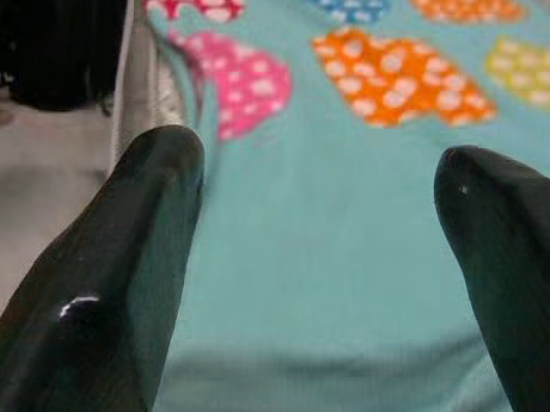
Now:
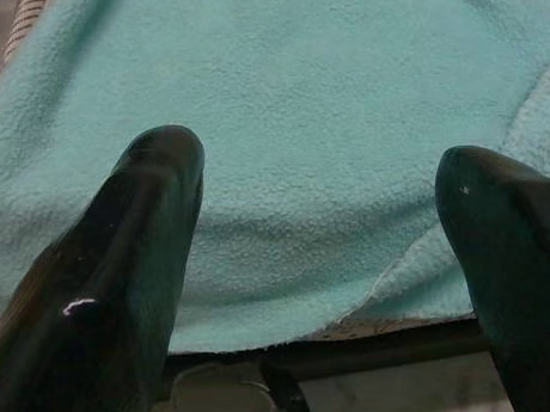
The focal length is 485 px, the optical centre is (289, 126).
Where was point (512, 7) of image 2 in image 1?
hidden
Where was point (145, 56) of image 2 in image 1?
[242, 230]
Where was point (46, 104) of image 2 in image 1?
hidden
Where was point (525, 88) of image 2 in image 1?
hidden
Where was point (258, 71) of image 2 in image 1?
[328, 239]
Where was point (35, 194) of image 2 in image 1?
[178, 346]
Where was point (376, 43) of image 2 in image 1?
[411, 212]
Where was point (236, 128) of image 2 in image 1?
[319, 286]
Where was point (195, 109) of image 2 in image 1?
[286, 272]
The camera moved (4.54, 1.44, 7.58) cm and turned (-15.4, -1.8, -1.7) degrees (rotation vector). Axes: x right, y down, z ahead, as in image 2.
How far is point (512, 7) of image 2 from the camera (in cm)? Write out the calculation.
Same point in image 1: hidden, so can't triangulate
Estimated depth ≈ 26.6 cm
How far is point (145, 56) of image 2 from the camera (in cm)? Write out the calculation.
Same point in image 1: (242, 230)
Lens distortion: small
Without the rotation = (242, 230) rotated by (15.4, 1.8, 1.7) degrees = (257, 97)
Shift in x = 257 - 145 = 112 px
Pixels from centre = 257 - 289 = -32 px
Depth = (focal length * move right - pixels from centre * move ahead) / shift = (485 * 4.54 - (-32) * 7.58) / 112 = (2201.9 - (-242.56)) / 112 = 2444.46 / 112 = 21.8 cm
